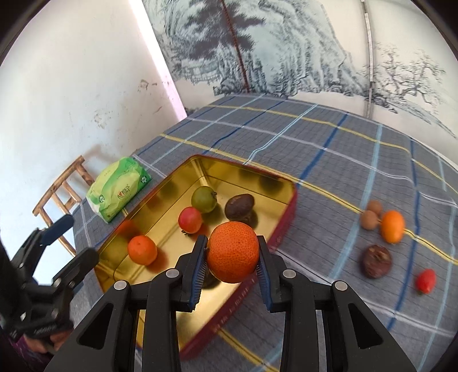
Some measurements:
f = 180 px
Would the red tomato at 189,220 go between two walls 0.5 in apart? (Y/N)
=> N
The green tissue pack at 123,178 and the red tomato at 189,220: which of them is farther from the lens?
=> That's the green tissue pack.
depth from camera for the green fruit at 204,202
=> Close to 9.1 in.
